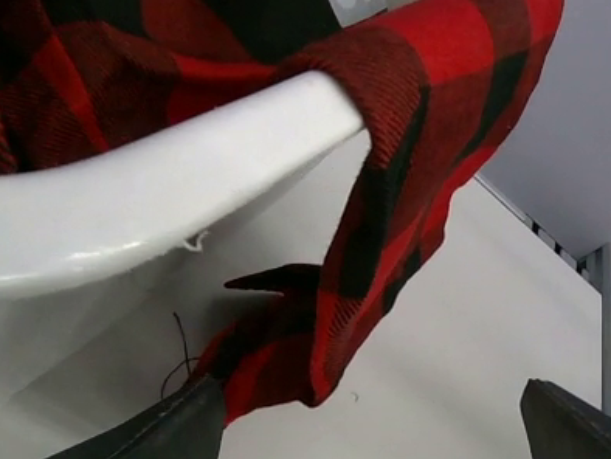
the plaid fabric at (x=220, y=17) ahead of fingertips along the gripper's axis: 9.7 centimeters
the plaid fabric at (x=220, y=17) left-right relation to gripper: left
